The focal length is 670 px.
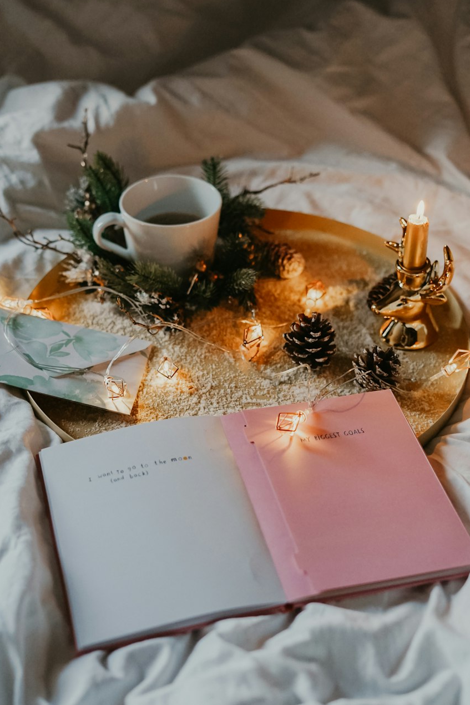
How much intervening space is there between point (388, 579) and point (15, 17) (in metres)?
0.95

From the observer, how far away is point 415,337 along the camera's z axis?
749mm

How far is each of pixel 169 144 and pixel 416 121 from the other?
389mm

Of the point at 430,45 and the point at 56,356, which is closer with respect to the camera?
the point at 56,356

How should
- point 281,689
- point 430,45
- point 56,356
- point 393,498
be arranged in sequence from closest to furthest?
1. point 281,689
2. point 393,498
3. point 56,356
4. point 430,45

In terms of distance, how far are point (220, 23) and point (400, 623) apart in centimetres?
99

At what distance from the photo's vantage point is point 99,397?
68cm

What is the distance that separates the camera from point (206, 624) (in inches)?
21.0

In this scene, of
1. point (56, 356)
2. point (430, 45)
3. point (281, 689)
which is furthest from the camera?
point (430, 45)

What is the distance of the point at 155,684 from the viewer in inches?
19.5

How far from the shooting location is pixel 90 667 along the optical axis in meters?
0.49

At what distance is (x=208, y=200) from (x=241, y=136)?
32 centimetres

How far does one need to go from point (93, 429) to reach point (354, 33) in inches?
31.0

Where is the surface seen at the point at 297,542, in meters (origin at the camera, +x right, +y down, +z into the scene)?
(0.05, 0.16, 0.57)

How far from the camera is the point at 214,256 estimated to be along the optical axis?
2.75 feet

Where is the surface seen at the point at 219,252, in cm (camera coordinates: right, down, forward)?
(-2, -13, 84)

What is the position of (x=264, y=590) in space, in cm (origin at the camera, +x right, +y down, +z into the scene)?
(2, 19, 54)

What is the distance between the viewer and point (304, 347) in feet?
2.34

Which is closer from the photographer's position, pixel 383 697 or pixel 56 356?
pixel 383 697

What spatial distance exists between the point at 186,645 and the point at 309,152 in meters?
0.80

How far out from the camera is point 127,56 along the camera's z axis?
109 centimetres

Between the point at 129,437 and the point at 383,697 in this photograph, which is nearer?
the point at 383,697

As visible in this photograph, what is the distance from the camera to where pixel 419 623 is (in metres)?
0.53
